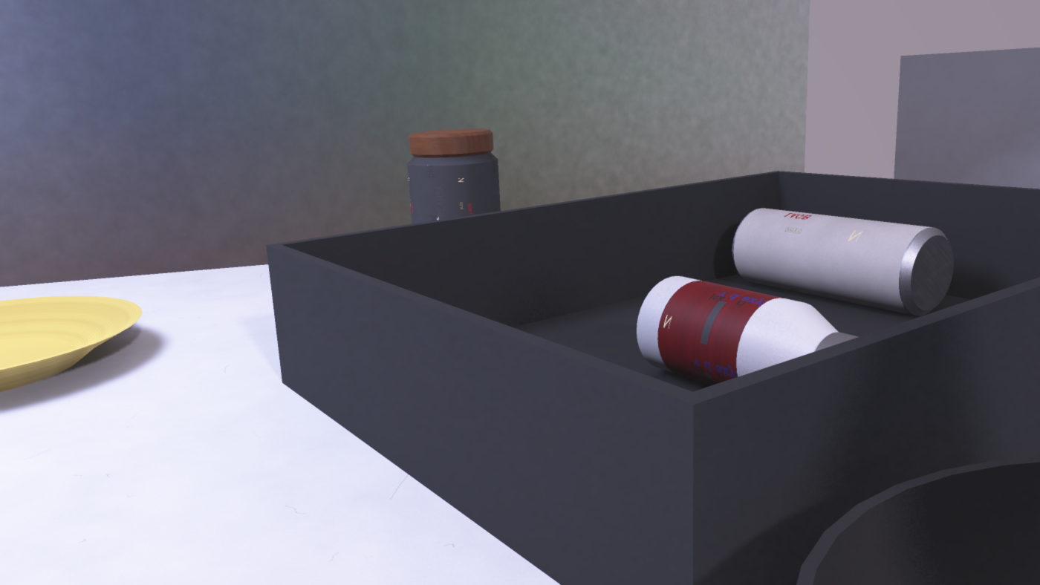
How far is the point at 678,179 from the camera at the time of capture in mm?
4460

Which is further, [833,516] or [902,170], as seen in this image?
[902,170]

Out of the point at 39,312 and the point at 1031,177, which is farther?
the point at 1031,177

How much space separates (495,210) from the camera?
0.583 meters

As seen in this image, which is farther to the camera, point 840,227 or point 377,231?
point 840,227

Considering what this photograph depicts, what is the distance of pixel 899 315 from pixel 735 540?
35.1 cm

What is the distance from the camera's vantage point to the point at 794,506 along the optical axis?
0.764 ft

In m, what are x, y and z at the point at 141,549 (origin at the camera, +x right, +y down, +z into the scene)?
(-0.130, 0.089, 0.297)

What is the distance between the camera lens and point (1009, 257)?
1.720ft

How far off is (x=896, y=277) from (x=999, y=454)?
0.220 meters

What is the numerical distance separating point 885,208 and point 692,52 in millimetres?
4019

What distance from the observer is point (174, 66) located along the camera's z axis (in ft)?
9.027

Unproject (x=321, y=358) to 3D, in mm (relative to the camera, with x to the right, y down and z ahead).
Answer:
(-93, 31, 405)

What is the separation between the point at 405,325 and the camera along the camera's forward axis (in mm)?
324

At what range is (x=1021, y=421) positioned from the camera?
0.991 ft

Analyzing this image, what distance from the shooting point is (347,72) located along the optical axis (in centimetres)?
314.8

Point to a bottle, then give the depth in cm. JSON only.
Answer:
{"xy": [726, 329], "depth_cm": 38.3}

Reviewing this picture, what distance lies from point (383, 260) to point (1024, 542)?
0.339 metres
